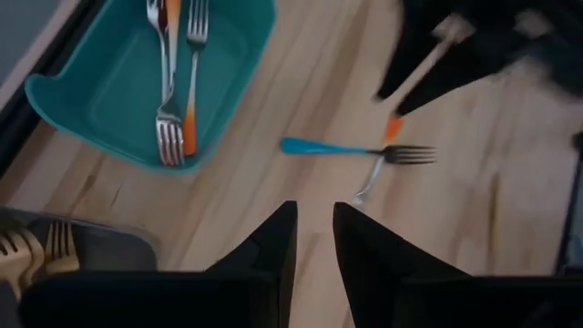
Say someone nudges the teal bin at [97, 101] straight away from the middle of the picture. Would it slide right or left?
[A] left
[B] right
[A]
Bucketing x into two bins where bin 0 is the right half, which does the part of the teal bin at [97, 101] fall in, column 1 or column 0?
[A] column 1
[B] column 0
[A]
